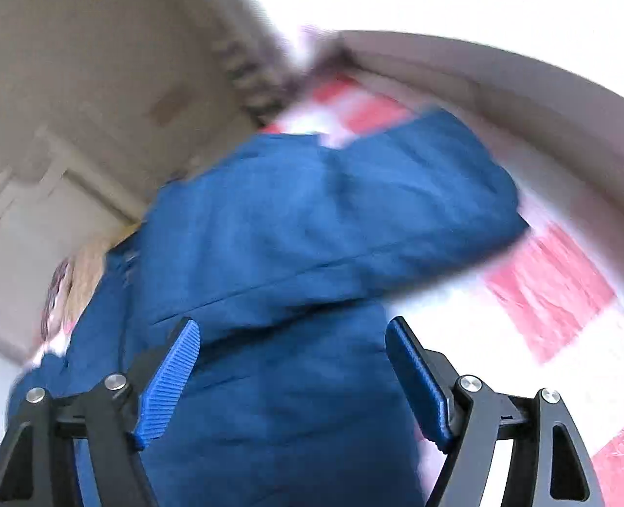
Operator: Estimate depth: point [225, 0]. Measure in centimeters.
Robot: Around 25.1 centimeters
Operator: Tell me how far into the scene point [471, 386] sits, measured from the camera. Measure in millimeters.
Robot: Around 70 millimeters
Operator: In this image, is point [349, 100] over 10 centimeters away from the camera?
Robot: Yes
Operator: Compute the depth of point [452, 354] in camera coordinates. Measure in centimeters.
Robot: Around 12.7 centimeters
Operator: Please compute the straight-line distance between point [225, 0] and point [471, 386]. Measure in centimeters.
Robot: Around 41.1 centimeters
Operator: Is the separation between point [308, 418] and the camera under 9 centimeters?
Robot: No
